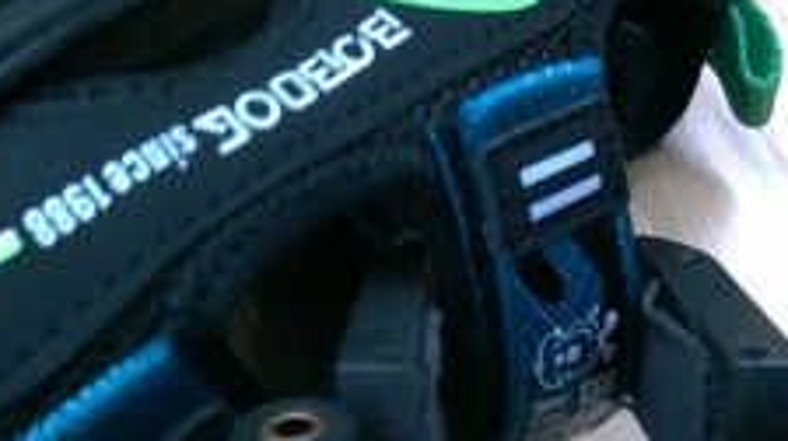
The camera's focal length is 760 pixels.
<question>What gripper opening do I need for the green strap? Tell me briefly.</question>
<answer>The green strap is approximately 1.1 cm in width.</answer>
